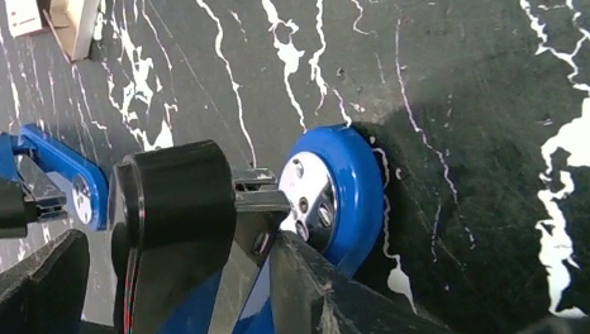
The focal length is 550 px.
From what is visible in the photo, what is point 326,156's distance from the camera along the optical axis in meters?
0.140

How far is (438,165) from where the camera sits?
13.0cm

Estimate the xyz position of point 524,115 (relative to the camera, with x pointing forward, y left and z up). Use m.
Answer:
(0.114, -0.043, 0.010)

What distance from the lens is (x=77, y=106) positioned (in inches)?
11.91

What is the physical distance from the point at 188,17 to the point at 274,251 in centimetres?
10.2

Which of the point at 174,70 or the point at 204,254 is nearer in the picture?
the point at 204,254

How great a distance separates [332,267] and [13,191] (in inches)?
8.30

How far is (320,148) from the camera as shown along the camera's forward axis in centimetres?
14.1

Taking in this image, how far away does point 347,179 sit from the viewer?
0.136 m

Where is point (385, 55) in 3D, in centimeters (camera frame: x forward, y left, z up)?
(13.6, -2.1, 2.7)

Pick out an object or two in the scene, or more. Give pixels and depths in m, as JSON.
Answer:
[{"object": "black cap", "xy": [172, 191], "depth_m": 0.121}, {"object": "round blue hinge", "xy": [333, 199], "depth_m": 0.136}, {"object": "black knob", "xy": [1, 208], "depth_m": 0.254}]

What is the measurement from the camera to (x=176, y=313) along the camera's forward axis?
0.143m

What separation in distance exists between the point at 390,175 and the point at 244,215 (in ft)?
0.122

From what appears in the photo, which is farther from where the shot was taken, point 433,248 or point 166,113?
point 166,113

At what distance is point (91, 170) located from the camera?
11.28 inches

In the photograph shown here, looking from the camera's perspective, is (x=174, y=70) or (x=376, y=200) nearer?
(x=376, y=200)

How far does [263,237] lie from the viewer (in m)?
0.142
